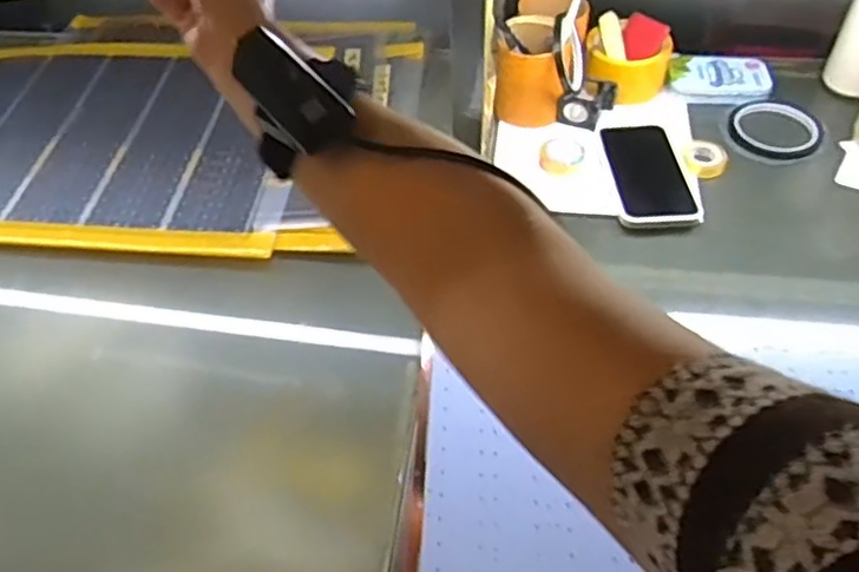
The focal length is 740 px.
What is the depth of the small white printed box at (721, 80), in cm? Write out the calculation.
Edges: (670, 77), (774, 82)
Real size parallel to the image plane ≈ 12.2 cm
Apparent size = √((774 - 670)² + (82 - 77)²) = 104 px
Depth = focal length × real size / apparent size = 740 × 12.2 / 104 = 86.8 cm
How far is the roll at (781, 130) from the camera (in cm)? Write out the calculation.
Edges: (727, 123), (823, 138)
Real size parallel to the image plane ≈ 10.7 cm
Apparent size = √((823 - 727)² + (138 - 123)²) = 97 px
Depth = focal length × real size / apparent size = 740 × 10.7 / 97 = 81.6 cm
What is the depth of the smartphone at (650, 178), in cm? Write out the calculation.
Edges: (637, 126), (663, 228)
Real size parallel to the image plane ≈ 11.1 cm
Apparent size = √((663 - 637)² + (228 - 126)²) = 105 px
Depth = focal length × real size / apparent size = 740 × 11.1 / 105 = 78.2 cm
